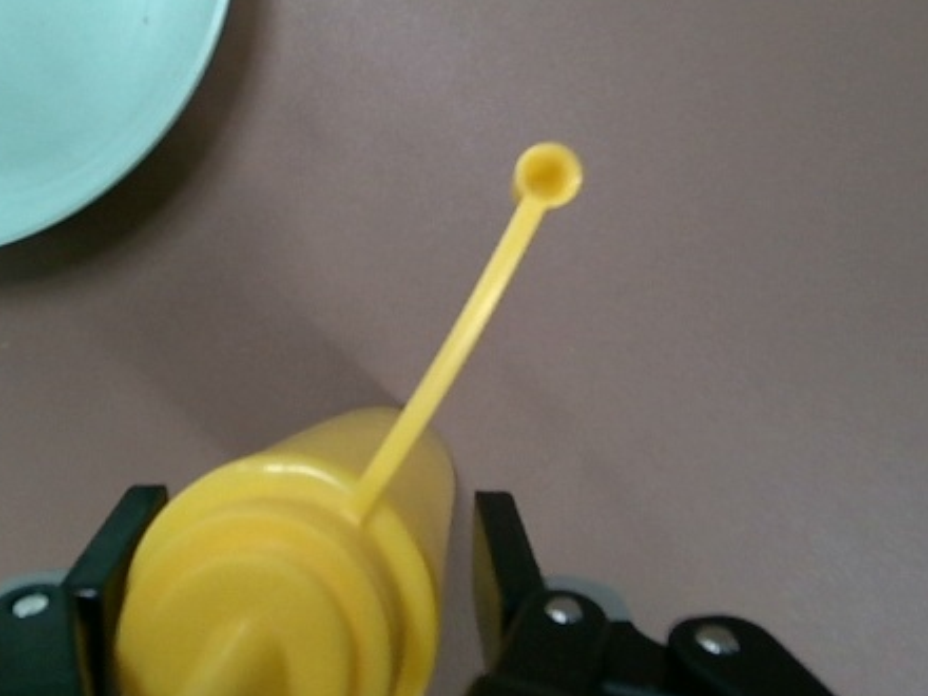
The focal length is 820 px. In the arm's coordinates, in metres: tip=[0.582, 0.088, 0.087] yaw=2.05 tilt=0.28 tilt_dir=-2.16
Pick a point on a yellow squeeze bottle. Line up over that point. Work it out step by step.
Yellow squeeze bottle: at (281, 589)
Spot straight below the gripper: (324, 529)
Offset right in the image ≈ 0.004 m
Offset up in the image ≈ 0.003 m
Image right, in the arm's axes = (cos(yaw), sin(yaw)) = (cos(2.05), sin(2.05)) = (-0.461, 0.887)
Image up, in the arm's axes = (-sin(yaw), cos(yaw)) = (-0.887, -0.461)
Move = offset right * image right + offset up * image up = 0.004 * (-0.461, 0.887) + 0.003 * (-0.887, -0.461) = (-0.005, 0.002) m
Goal = tip + move = (0.582, 0.088) + (-0.005, 0.002) = (0.577, 0.090) m
Length of the move = sqrt((-0.005)^2 + 0.002^2) = 0.005 m
Already lined up (within 0.02 m)? 0.005 < 0.02, so yes
